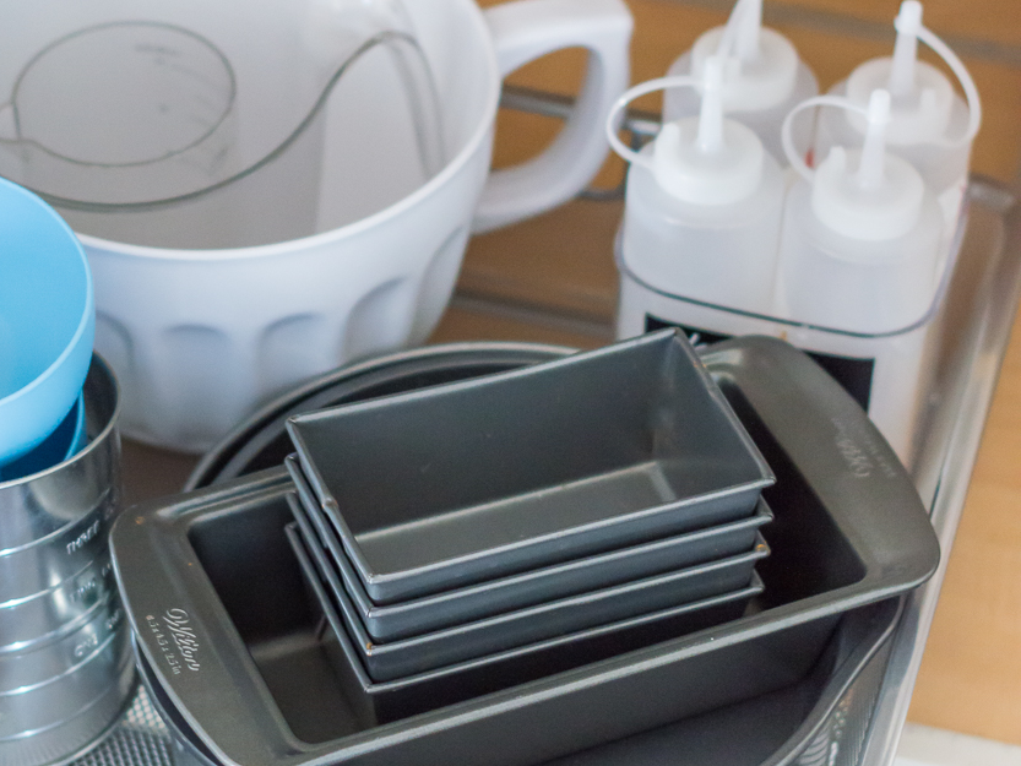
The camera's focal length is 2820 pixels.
> How far away does the clear measuring pitcher sit from the point where this was shot, in centimetres? Round it. Digits only.
117
> From where this photo was taken, how far away is the white mixing bowl seen at (x=341, y=265), in centimetres? Round it. Digits only.
106
> Compute the depth of the clear bottle caddy seen at (x=837, y=351) in camera coordinates. (Unit: centimetres) Round it. Digits only.
110
> Of point (x=468, y=609) and point (x=276, y=197), which has the smaller depth?
point (x=468, y=609)
> I'd like to know the distance between the clear bottle caddy seen at (x=837, y=351) and the clear measuring pitcher seen at (x=190, y=92). (Unit: centimetres) Round it. Digits only.
29
